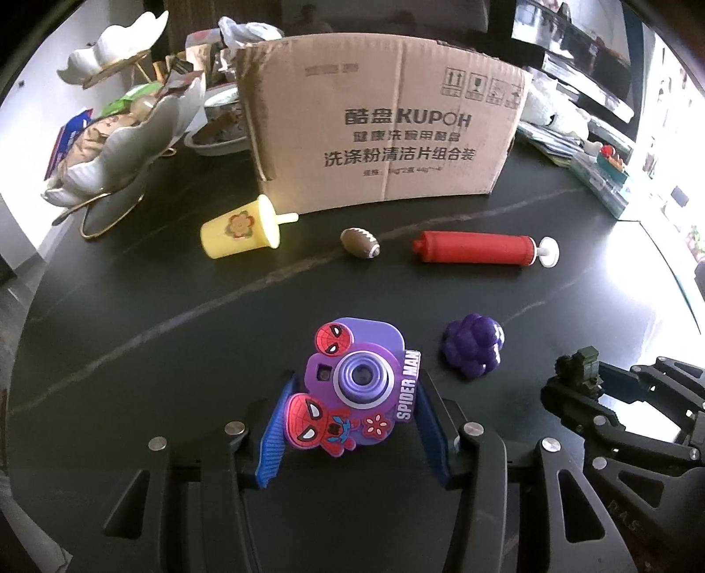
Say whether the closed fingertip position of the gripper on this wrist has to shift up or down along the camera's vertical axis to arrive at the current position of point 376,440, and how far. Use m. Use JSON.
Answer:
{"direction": "down", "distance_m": 0.021}

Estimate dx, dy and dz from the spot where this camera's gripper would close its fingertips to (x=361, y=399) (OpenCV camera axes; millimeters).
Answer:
(4, 2, -27)

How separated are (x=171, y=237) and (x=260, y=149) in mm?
138

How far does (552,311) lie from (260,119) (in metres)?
0.260

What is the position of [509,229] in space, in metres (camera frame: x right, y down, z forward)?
(0.153, -0.076, 0.228)

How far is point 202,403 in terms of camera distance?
0.144 m

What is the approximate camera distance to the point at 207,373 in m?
0.155

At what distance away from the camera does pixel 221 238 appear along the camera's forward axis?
0.592 feet

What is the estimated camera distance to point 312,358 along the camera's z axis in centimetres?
11.6

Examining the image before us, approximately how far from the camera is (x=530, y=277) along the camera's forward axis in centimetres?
19.7

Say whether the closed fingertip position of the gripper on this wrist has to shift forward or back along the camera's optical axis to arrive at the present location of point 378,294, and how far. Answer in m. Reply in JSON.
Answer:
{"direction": "forward", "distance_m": 0.056}

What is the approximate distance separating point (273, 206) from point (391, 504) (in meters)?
0.229

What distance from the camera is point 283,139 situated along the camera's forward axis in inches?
6.23

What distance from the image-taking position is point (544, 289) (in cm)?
19.1

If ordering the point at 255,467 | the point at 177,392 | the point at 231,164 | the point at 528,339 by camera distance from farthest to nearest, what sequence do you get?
the point at 231,164, the point at 528,339, the point at 177,392, the point at 255,467

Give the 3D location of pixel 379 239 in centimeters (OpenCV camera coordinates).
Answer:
(2.1, -5.5, 21.4)

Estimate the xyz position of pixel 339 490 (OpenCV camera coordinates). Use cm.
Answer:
(-0.8, 9.8, 12.2)

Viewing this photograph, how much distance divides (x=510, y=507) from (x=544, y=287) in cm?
17.5

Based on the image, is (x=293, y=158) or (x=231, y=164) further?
(x=231, y=164)

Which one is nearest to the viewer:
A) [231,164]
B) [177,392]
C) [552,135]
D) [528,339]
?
[177,392]

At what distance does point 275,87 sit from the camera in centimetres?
12.3

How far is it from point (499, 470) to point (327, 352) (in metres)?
0.083

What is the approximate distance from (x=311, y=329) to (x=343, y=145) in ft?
0.442

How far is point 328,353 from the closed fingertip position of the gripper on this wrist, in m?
0.023

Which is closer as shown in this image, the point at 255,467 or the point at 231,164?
the point at 255,467

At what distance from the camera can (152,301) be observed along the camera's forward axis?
0.598 ft

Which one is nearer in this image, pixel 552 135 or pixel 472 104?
pixel 472 104
